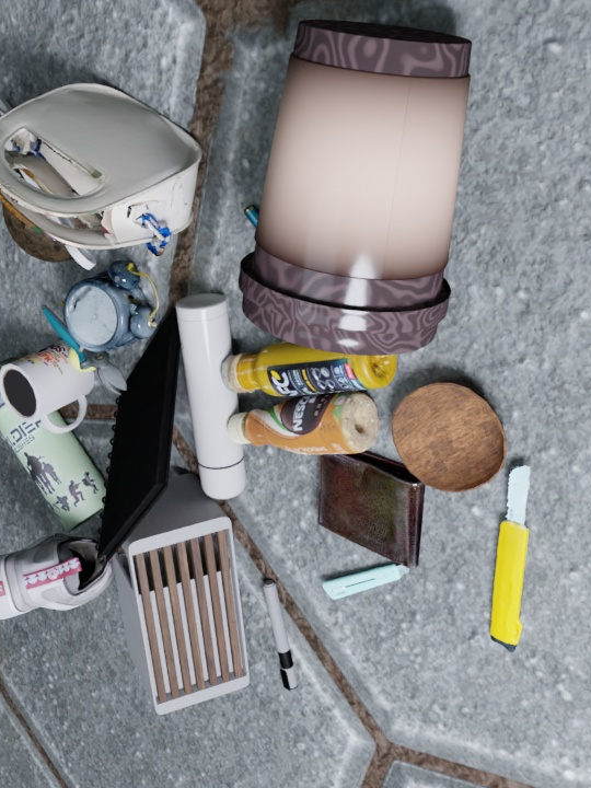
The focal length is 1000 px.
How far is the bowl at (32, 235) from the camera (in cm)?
113.9
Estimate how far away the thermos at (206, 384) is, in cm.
106.6
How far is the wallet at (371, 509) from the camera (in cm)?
99.3
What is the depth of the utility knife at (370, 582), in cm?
104.5
